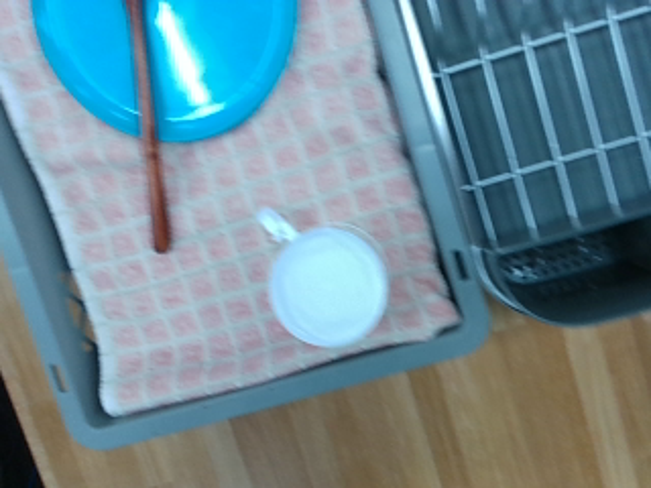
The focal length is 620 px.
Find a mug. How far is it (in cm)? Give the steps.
Position in the image: (328, 285)
Edge pixels: (319, 228), (338, 347)
Size in the image = √((338 − 319)² + (347 − 228)²) = 121 px
Actual size ≈ 6.8 cm
Distance = focal length × actual size ÷ size in the image = 620 × 6.8 ÷ 121 = 34.8 cm
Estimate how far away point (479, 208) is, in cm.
46.9
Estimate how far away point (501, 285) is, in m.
0.378
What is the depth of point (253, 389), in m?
0.418
